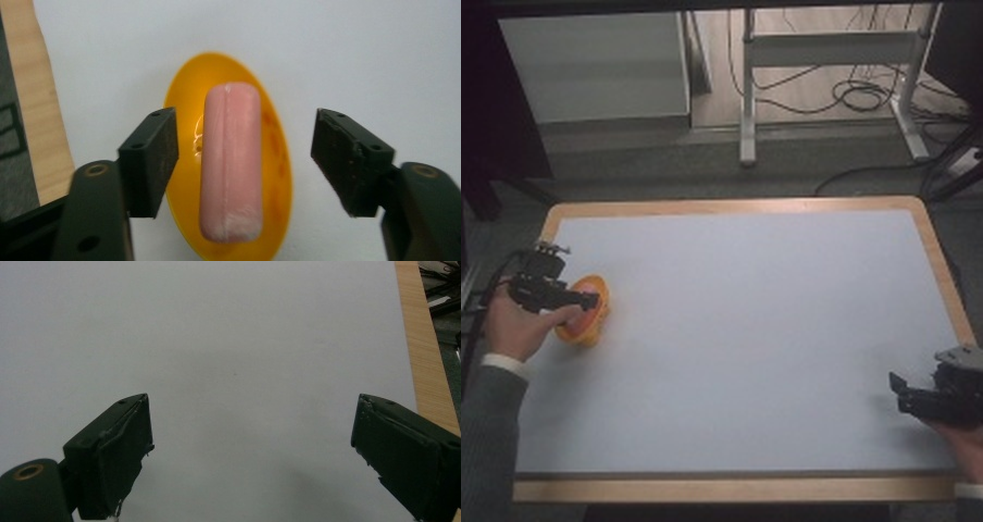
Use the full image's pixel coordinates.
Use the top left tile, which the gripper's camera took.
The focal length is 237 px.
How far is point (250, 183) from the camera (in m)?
0.105
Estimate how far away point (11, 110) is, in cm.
88.5
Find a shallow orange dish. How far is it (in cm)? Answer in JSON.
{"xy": [277, 147], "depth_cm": 14.2}
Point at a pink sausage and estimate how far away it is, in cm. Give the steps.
Position in the image: (230, 163)
Opposite edges: (230, 82), (230, 244)
Apparent size = 244 − 82 = 162 px
True size ≈ 7.4 cm
Distance = focal length × true size / apparent size = 237 × 7.4 / 162 = 10.8 cm
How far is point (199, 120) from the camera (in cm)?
16.1
